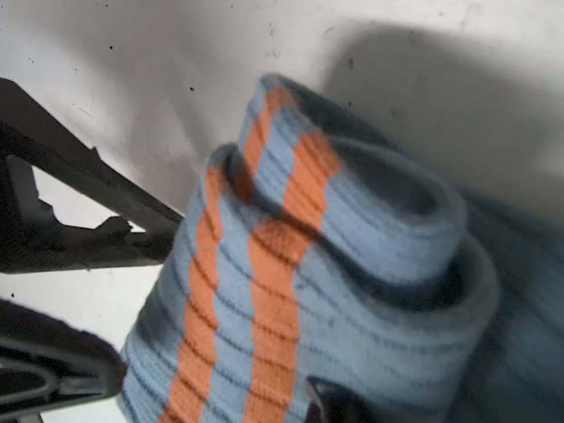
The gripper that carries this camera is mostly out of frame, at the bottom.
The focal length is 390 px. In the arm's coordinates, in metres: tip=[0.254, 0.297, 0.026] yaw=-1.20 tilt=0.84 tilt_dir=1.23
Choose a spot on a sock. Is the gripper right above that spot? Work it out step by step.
Sock: at (265, 285)
Going straight down, the gripper lands at: (361, 397)
Gap right in the picture ~ -0.004 m
Gap up in the picture ~ 0.032 m
Picture right, in the arm's axes = (cos(yaw), sin(yaw)) = (cos(-1.20), sin(-1.20)) = (0.362, -0.932)
Picture up, in the arm's axes = (-sin(yaw), cos(yaw)) = (0.932, 0.362)
Move = gap right * picture right + gap up * picture up = -0.004 * (0.362, -0.932) + 0.032 * (0.932, 0.362) = (0.028, 0.015) m
Goal = tip + move = (0.254, 0.297) + (0.028, 0.015) = (0.282, 0.312) m
Length of the move = sqrt(0.028**2 + 0.015**2) = 0.032 m
Lined up (within 0.02 m)? 0.032 >= 0.02, so no
